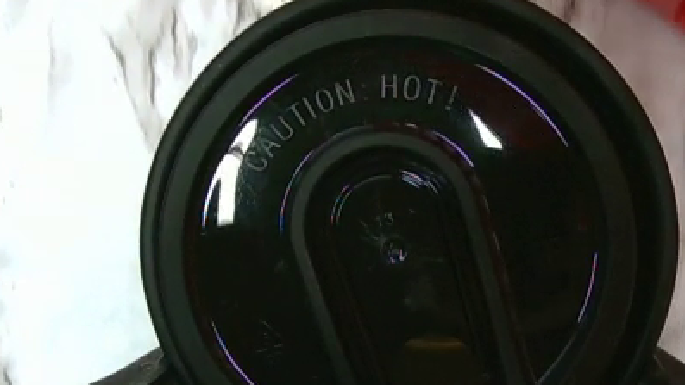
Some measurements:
Query: What distance is the lid located at x=408, y=268 from the robot's fingertips?
Result: roughly 1.9 in
